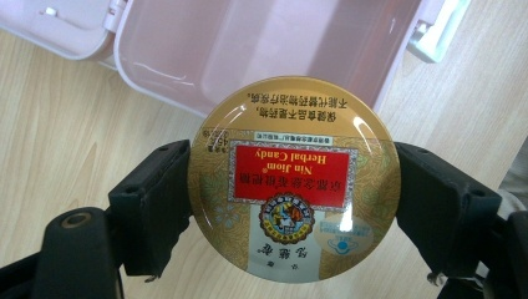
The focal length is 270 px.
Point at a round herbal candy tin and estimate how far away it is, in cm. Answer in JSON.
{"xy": [294, 165], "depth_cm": 8.4}
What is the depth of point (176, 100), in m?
0.166
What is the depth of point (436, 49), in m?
0.158
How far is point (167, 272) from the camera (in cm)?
31.1
